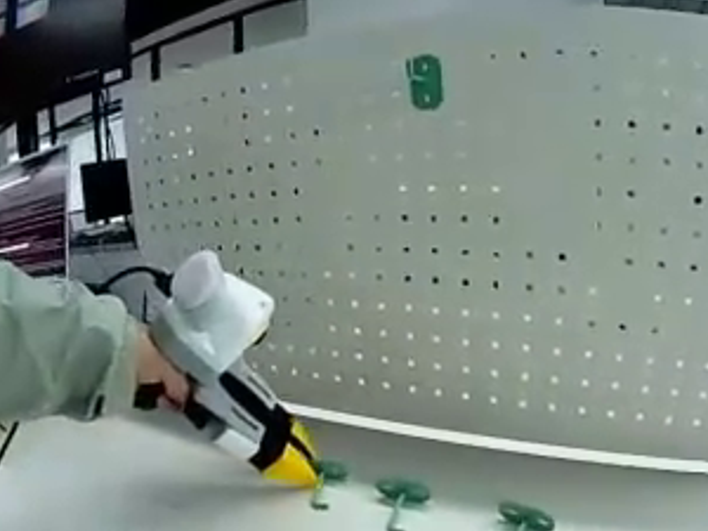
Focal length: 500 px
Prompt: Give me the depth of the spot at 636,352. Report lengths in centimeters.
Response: 33.9 cm

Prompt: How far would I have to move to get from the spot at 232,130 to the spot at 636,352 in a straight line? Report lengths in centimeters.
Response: 40.6 cm

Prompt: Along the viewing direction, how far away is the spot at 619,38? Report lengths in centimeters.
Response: 29.6 cm

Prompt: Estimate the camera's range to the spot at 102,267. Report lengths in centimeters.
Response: 248.3 cm

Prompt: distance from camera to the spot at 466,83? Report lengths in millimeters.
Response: 356 mm

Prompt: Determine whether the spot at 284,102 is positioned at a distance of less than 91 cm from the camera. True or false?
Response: True

